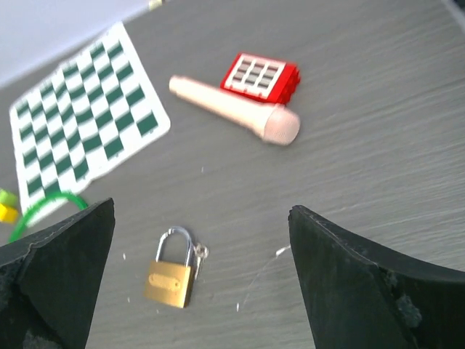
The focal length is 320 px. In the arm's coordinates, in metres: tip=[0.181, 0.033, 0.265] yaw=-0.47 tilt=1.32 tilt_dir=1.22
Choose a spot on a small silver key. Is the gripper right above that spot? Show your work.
Small silver key: pixel (200, 251)
Spot straight below the gripper: (293, 271)
Gap right in the image ~ -0.120 m
Gap up in the image ~ 0.030 m
Image right, in the arm's axes = (cos(yaw), sin(yaw)) = (cos(-0.47), sin(-0.47)) = (0.892, -0.453)
Image up, in the arm's axes = (-sin(yaw), cos(yaw)) = (0.453, 0.892)
Move = gap right * image right + gap up * image up = -0.120 * (0.892, -0.453) + 0.030 * (0.453, 0.892) = (-0.093, 0.081) m
New position = tip + move = (0.181, 0.033) + (-0.093, 0.081) = (0.088, 0.114) m
Length of the move = sqrt((-0.093)**2 + 0.081**2) = 0.123 m
Lined up (within 0.02 m)? 0.123 >= 0.02, so no
